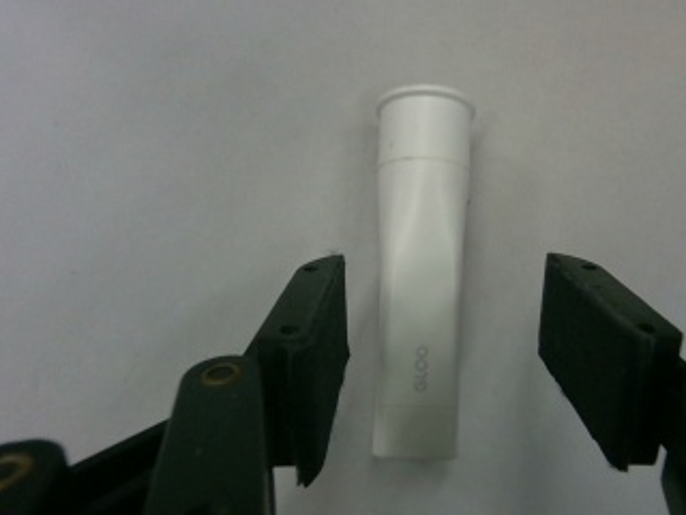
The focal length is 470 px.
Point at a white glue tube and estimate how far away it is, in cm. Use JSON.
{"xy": [421, 280], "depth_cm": 10.8}
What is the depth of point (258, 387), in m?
0.062
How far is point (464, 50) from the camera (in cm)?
14.2
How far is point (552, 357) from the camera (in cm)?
9.5
